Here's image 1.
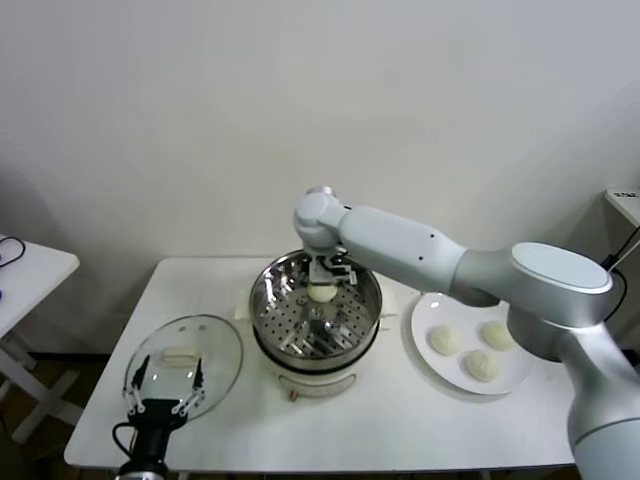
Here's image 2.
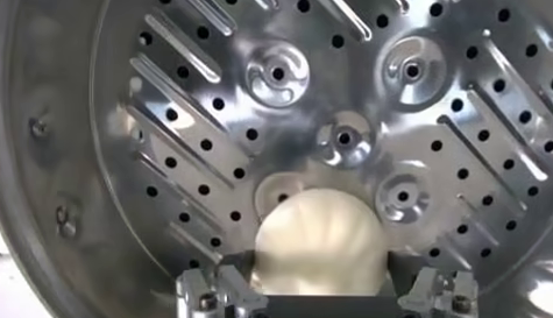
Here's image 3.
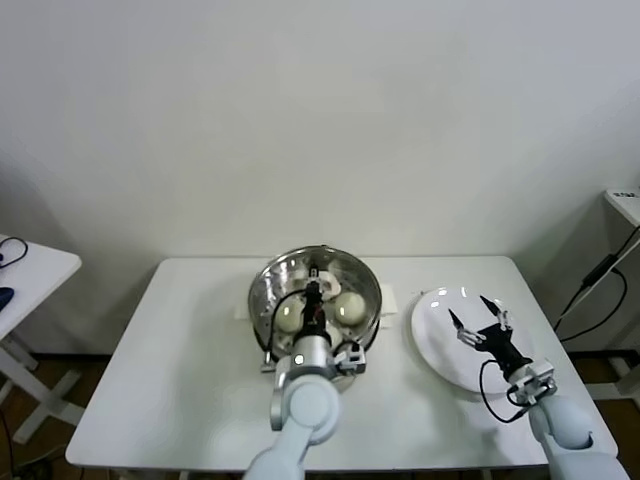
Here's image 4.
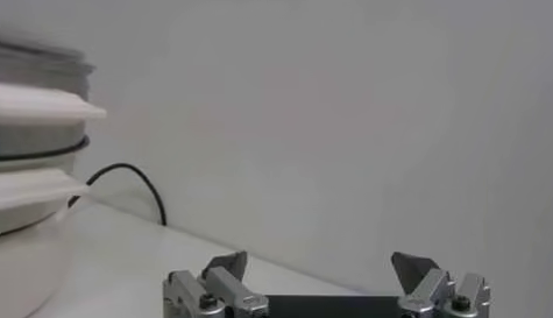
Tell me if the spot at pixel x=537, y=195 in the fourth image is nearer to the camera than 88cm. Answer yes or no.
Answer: yes
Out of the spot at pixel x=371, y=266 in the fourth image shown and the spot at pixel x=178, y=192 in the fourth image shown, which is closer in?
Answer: the spot at pixel x=371, y=266 in the fourth image shown
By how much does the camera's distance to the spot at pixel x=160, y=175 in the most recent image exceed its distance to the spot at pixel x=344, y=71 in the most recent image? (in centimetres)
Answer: It's 11.1cm deeper.
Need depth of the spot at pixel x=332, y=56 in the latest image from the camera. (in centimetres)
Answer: Estimated at 51.5cm.
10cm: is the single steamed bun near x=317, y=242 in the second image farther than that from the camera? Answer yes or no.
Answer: yes
